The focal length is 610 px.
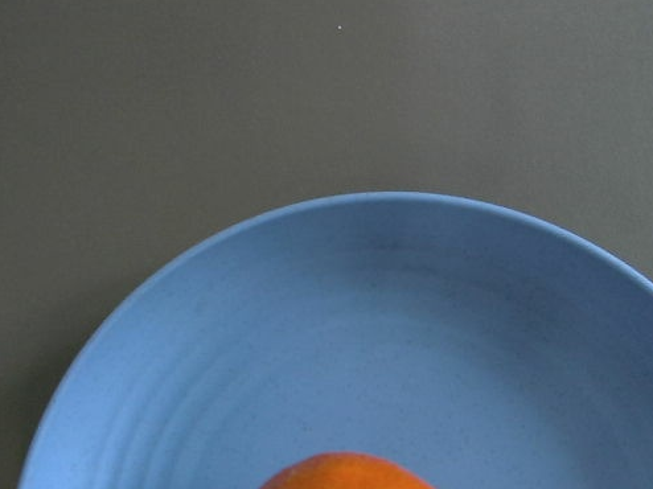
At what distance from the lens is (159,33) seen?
226 mm

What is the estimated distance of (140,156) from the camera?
22.1 centimetres

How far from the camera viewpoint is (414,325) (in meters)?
0.202

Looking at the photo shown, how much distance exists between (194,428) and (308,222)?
0.078 m

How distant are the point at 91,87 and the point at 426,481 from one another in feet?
0.599

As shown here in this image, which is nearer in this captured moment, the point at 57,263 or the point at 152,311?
the point at 152,311

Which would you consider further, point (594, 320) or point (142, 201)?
point (142, 201)

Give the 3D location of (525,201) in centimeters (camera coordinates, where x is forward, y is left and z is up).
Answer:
(21.2, -6.7, 1.5)

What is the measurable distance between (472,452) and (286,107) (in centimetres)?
13.3

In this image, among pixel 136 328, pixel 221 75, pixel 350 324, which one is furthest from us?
pixel 221 75

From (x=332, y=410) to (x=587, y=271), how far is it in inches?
3.54

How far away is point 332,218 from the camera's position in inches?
7.31

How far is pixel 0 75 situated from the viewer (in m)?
0.227

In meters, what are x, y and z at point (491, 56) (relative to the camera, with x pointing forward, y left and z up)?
(0.218, -0.057, 0.066)

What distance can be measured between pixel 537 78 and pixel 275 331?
0.410ft

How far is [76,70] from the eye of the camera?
8.88 inches

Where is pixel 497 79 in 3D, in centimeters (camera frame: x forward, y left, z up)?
(21.7, -5.9, 5.7)

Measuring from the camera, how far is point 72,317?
21.5 centimetres

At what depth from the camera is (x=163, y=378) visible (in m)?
0.191

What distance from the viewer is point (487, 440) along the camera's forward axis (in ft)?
0.652

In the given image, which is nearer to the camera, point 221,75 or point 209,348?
point 209,348

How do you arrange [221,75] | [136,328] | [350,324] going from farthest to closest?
1. [221,75]
2. [350,324]
3. [136,328]
